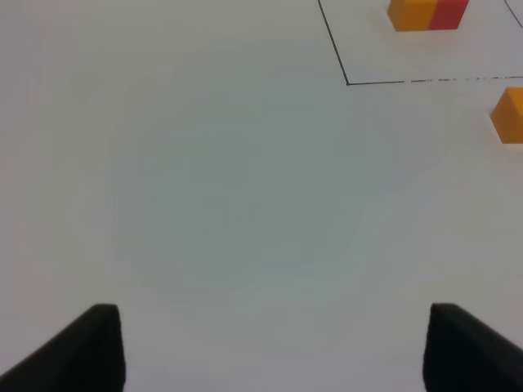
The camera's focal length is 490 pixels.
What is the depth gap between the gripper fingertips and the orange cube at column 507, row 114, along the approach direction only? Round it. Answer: It's 37 centimeters.
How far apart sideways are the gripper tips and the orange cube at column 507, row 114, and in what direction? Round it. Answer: About 23 centimeters to the right, I think.
